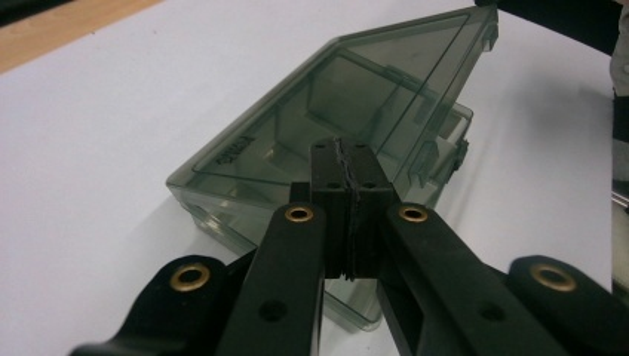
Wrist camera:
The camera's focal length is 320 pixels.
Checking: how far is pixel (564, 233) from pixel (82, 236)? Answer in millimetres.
It's about 345 millimetres.
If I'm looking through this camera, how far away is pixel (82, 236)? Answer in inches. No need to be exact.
About 8 inches from the camera.
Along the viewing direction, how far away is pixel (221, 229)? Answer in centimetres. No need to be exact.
Pixel (221, 229) sits about 21 centimetres away.
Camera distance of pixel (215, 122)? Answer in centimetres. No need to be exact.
The camera is 27 centimetres from pixel (215, 122).
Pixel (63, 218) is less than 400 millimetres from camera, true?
Yep.
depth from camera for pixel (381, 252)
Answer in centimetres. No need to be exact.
8 centimetres, roughly.
